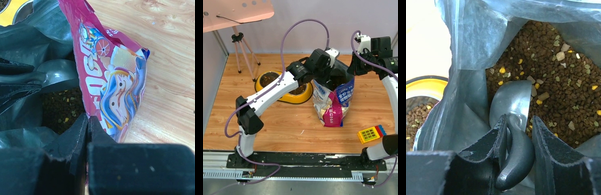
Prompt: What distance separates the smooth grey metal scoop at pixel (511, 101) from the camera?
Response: 7.0 inches

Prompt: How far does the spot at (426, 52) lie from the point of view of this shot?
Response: 15.9 inches

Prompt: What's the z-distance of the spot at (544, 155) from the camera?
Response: 3.0 inches

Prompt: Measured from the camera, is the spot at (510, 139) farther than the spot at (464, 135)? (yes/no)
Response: no

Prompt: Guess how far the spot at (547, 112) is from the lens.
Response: 11.1 inches

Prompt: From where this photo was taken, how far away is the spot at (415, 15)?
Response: 16.1 inches

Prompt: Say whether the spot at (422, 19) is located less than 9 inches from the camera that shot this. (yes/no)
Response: no

